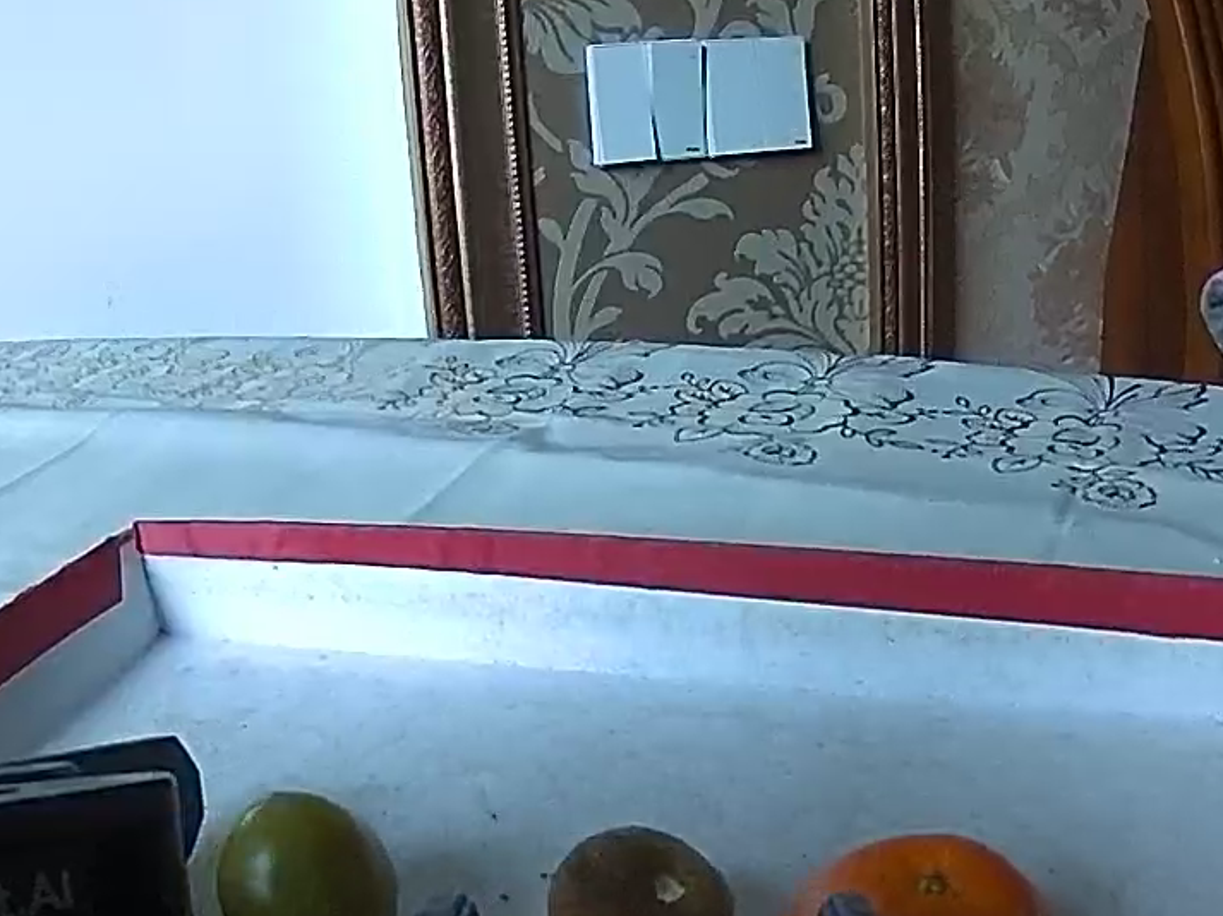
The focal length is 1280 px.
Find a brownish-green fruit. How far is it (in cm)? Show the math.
Location: (307, 887)
Opposite edges: (216, 881), (395, 881)
Size in the image = 395 - 216 = 179 px
Physical size ≈ 3.2 cm
Depth = focal length × physical size / size in the image = 1280 × 3.2 / 179 = 22.9 cm
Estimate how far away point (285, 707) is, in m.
0.305
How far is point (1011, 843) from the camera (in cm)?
24.1
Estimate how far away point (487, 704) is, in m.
0.302
